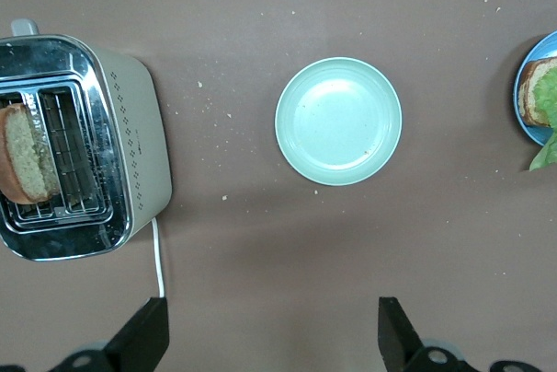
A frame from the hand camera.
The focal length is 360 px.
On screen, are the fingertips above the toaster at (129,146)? No.
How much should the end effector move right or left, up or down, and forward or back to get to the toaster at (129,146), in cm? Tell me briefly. Move the gripper 18.8 cm left, 6.7 cm up and 26.1 cm forward.
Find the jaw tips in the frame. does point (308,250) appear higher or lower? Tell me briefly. Point (308,250) is higher in the frame.
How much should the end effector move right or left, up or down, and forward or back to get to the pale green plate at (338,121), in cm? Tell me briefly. Move the gripper 7.6 cm right, 10.4 cm up and 41.7 cm forward.
